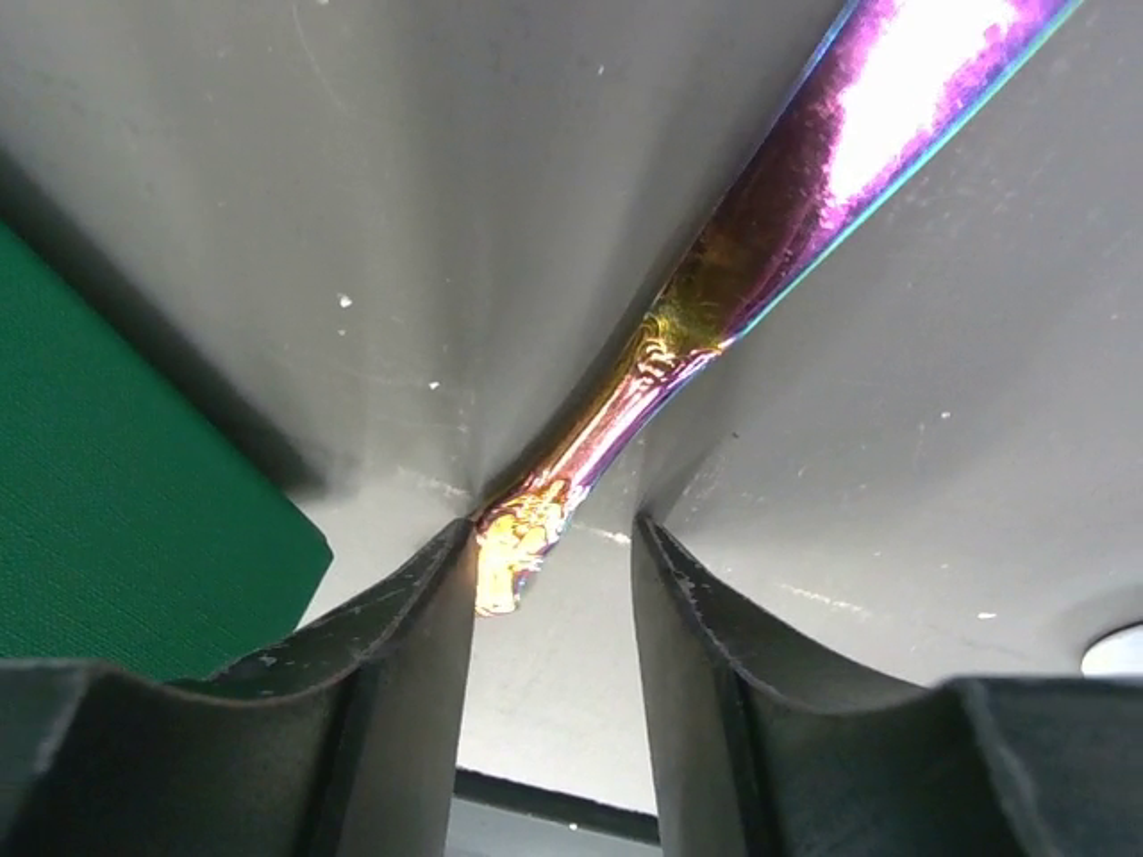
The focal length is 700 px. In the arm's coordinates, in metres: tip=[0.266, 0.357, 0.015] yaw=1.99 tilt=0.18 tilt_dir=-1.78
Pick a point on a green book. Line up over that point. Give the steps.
Green book: at (152, 554)
Going straight down, the gripper lands at: (553, 529)
Offset right in the image ≈ -0.062 m
Offset up in the image ≈ 0.024 m, ignoring height (the point only appears below the landing spot because of the viewpoint)
Image right, in the arm's axes = (cos(yaw), sin(yaw)) = (cos(1.99), sin(1.99)) = (-0.407, 0.913)
Image up, in the arm's axes = (-sin(yaw), cos(yaw)) = (-0.913, -0.407)
Move = offset right × image right + offset up × image up = -0.062 × (-0.407, 0.913) + 0.024 × (-0.913, -0.407) = (0.003, -0.066) m
Target = tip + move = (0.266, 0.357) + (0.003, -0.066) = (0.269, 0.291) m
Distance to move = √(0.003² + (-0.066)²) = 0.066 m
Lined up before moving (within 0.02 m)? 0.066 ≥ 0.02, so no
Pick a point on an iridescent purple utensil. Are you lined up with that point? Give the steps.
Iridescent purple utensil: at (902, 70)
Going straight down, the gripper lands at: (553, 529)
Offset right in the image ≈ 0.039 m
Offset up in the image ≈ 0.094 m
Image right, in the arm's axes = (cos(yaw), sin(yaw)) = (cos(1.99), sin(1.99)) = (-0.407, 0.913)
Image up, in the arm's axes = (-sin(yaw), cos(yaw)) = (-0.913, -0.407)
Move = offset right × image right + offset up × image up = 0.039 × (-0.407, 0.913) + 0.094 × (-0.913, -0.407) = (-0.102, -0.003) m
Target = tip + move = (0.266, 0.357) + (-0.102, -0.003) = (0.164, 0.354) m
Distance to move = √((-0.102)² + (-0.003)²) = 0.102 m
Lined up (within 0.02 m)? 0.102 ≥ 0.02, so no
